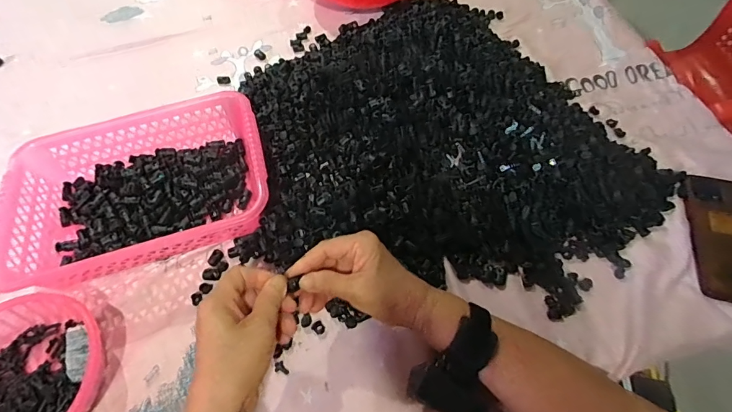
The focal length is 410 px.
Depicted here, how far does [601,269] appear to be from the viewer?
475 mm

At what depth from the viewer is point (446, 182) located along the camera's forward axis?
538mm

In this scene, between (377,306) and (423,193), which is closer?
(377,306)

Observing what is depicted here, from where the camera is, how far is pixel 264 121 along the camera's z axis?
0.59 m

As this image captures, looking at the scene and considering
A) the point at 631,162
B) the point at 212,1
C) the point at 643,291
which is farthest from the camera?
the point at 212,1

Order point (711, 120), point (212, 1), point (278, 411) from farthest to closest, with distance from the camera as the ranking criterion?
point (212, 1) → point (711, 120) → point (278, 411)

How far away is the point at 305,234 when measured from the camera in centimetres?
49.3

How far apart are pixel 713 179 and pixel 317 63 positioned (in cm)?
53.5

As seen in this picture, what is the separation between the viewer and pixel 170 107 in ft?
1.81

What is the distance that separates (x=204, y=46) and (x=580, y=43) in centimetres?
64.9

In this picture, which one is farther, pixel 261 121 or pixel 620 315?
pixel 261 121

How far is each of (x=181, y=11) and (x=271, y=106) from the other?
37.5 centimetres

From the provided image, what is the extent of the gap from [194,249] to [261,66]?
349mm

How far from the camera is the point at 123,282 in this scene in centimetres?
49.9

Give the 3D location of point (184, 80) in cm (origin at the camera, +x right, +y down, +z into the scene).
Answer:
(-30.6, -21.1, 68.2)

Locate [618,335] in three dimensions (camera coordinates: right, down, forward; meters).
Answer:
(0.265, 0.136, 0.439)

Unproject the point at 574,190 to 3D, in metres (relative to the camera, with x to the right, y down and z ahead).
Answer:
(0.251, -0.020, 0.500)

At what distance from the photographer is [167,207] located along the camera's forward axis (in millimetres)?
521

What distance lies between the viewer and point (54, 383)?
1.423 ft

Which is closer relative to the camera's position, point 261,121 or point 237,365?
point 237,365

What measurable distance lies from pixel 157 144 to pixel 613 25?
762 millimetres

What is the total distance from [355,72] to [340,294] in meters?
0.33

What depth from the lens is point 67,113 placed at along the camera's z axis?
2.153ft
